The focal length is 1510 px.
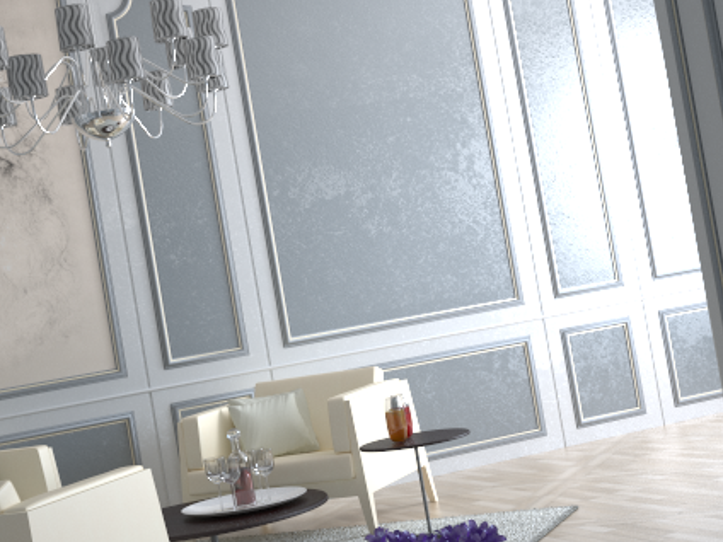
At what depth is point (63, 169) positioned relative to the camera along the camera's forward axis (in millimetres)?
6755

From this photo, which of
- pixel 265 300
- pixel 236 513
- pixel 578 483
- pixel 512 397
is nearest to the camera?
pixel 236 513

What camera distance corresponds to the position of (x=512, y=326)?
757 centimetres

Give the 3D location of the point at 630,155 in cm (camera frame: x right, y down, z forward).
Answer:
(139, -60, 790)

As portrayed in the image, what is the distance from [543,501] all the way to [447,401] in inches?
53.5

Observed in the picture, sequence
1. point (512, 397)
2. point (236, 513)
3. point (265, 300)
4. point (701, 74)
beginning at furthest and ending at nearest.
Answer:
1. point (512, 397)
2. point (265, 300)
3. point (236, 513)
4. point (701, 74)

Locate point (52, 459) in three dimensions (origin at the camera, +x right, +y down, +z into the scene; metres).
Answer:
(-1.24, 0.76, 6.03)

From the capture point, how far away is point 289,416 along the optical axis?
6.44m

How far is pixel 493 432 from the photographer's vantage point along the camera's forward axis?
24.6ft

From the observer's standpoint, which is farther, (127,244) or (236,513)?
(127,244)

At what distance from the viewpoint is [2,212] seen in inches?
261

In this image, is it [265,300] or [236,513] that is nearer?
[236,513]

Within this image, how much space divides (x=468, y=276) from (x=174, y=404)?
1619 millimetres

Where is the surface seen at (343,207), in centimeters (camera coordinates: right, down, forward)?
(-9, -31, 727)

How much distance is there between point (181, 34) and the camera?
5116mm

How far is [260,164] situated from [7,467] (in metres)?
1.93

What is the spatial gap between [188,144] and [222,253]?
0.53 m

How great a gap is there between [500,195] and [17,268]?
2.44 metres

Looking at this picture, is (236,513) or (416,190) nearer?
(236,513)

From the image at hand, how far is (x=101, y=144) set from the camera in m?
6.83

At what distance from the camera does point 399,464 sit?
20.6 ft

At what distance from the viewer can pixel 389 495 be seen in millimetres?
6979

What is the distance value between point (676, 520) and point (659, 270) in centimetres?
281
